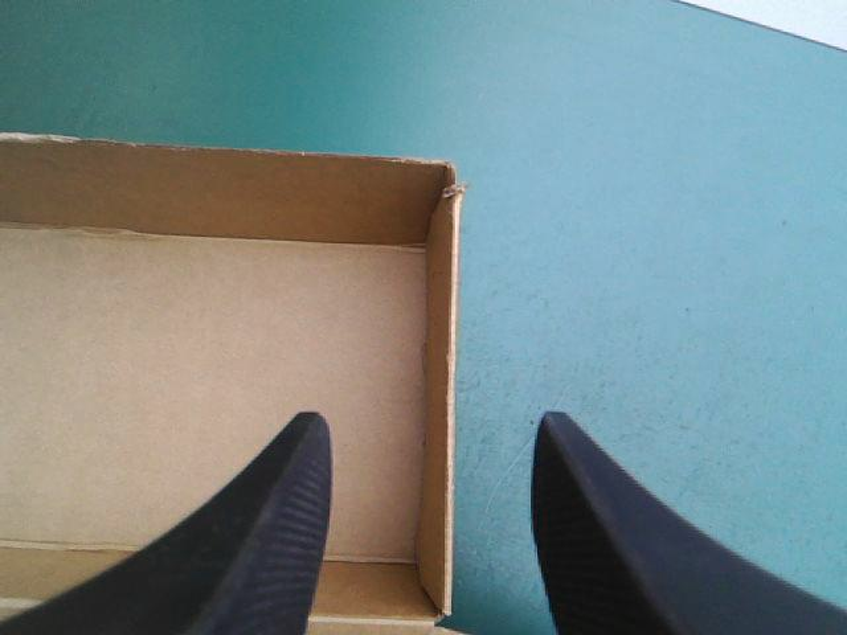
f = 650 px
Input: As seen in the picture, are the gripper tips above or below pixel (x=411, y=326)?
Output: Below.
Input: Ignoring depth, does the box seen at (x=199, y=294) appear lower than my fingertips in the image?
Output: No.
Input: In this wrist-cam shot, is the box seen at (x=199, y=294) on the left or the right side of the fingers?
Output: left
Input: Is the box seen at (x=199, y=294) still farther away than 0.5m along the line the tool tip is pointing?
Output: No.
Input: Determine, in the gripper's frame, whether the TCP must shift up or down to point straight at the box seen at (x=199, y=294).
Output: Down.
